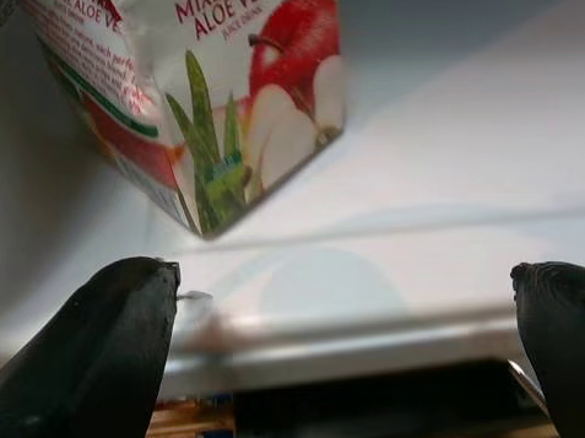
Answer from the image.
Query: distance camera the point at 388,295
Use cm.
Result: 13
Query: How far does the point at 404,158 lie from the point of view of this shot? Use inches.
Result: 7
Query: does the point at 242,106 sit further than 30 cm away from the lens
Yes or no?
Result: No.
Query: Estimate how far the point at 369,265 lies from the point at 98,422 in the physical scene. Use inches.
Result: 3
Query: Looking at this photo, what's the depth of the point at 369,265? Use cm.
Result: 14
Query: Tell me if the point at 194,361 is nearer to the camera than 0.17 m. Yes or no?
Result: Yes.
